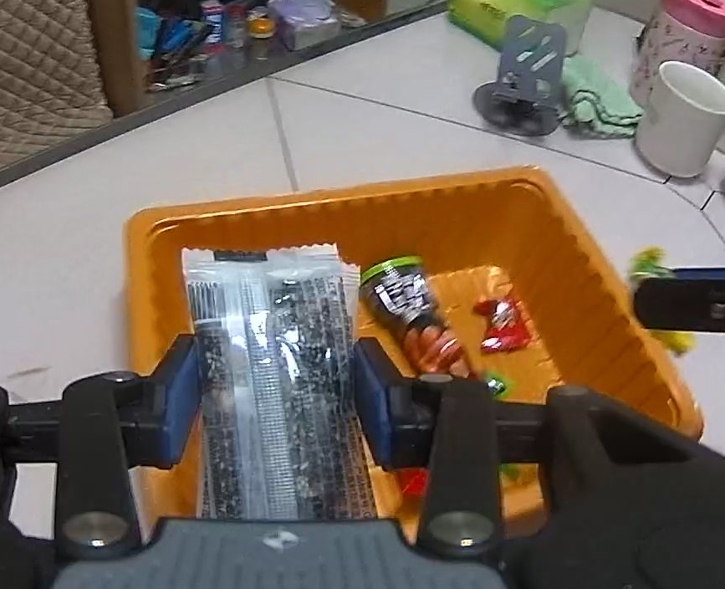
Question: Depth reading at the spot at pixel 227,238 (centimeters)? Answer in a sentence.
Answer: Its depth is about 35.9cm.

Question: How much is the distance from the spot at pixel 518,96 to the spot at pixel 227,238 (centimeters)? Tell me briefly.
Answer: Somewhere around 31.0cm.

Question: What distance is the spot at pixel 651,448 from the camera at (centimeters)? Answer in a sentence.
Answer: I'd estimate 8.4cm.

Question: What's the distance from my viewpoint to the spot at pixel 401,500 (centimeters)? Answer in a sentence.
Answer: The spot at pixel 401,500 sits about 31.0cm away.

